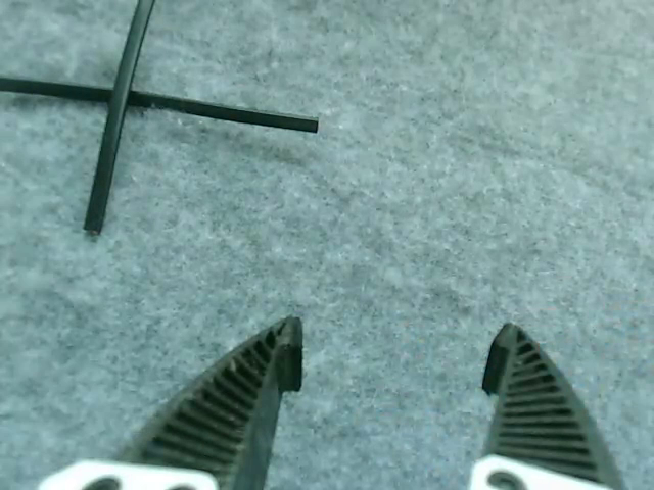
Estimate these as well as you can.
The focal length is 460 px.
| pixel x=579, y=390 camera range | 0.166 meters |
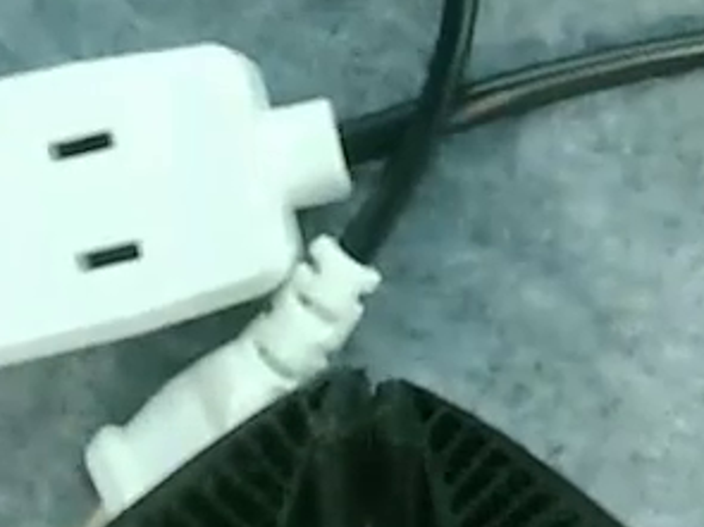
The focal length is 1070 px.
| pixel x=218, y=423 camera range | 0.126 meters |
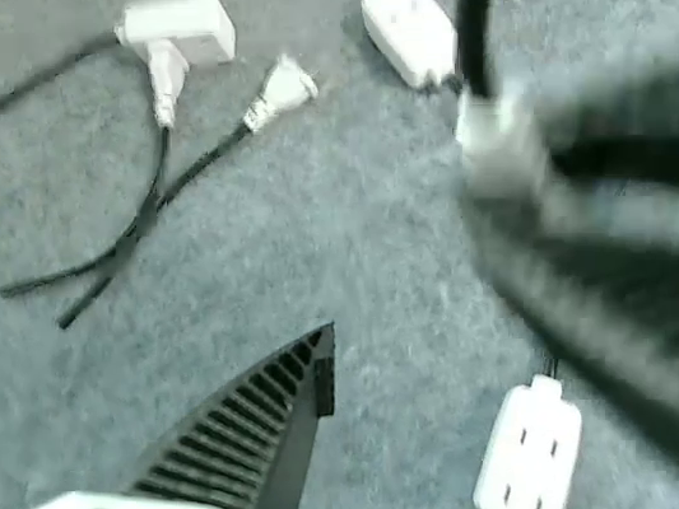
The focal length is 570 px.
| pixel x=457, y=286 camera range | 0.253 meters |
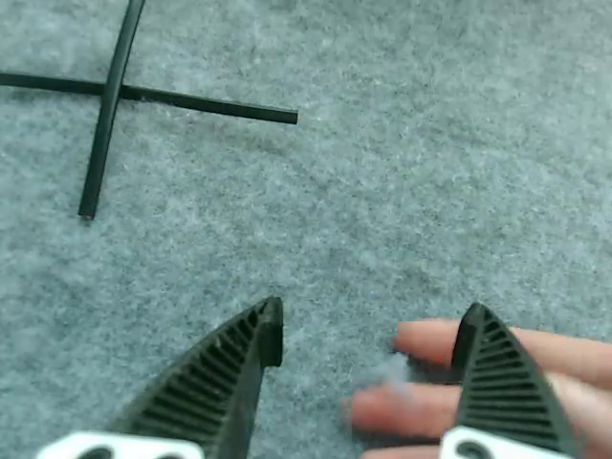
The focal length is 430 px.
| pixel x=323, y=188 camera range | 0.168 meters |
